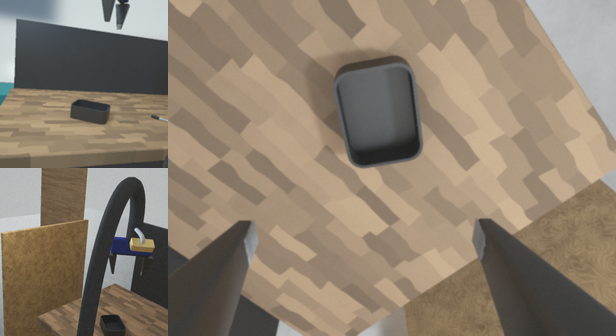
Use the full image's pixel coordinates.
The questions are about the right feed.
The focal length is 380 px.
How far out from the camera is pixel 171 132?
1.340ft

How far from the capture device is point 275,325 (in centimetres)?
78.8

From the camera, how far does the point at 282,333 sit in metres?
1.705

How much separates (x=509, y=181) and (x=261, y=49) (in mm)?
328

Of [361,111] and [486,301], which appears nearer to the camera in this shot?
[361,111]

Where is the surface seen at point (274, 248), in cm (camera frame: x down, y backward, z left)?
(10.9, -49.6, 15.8)

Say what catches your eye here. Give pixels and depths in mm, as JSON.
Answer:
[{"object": "tray", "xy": [379, 111], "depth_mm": 417}]

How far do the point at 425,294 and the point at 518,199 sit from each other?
515mm

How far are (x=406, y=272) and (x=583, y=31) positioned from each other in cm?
103.6

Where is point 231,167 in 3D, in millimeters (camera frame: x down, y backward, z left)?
(-1, -435, 192)

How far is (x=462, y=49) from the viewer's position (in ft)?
1.305

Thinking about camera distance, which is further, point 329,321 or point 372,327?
point 372,327

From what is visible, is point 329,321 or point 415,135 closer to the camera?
point 415,135

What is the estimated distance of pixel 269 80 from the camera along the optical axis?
1.288 feet

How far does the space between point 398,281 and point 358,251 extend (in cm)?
7.9

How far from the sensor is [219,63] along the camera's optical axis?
0.380m

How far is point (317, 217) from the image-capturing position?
0.479 m

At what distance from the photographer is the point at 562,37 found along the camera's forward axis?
3.926ft
